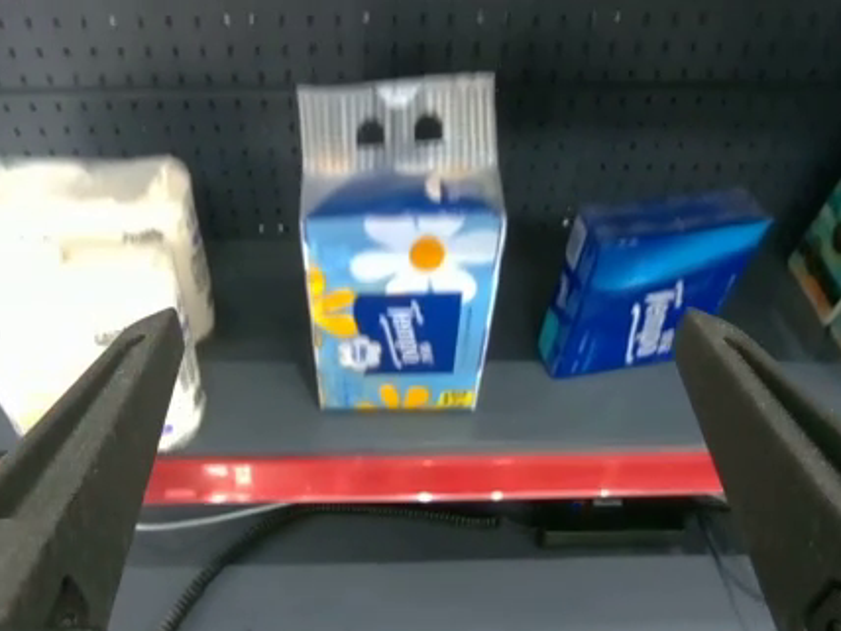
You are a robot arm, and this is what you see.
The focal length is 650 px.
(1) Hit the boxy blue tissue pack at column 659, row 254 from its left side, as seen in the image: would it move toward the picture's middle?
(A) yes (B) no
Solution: B
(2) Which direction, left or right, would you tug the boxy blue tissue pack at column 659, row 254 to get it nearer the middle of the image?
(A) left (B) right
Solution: A
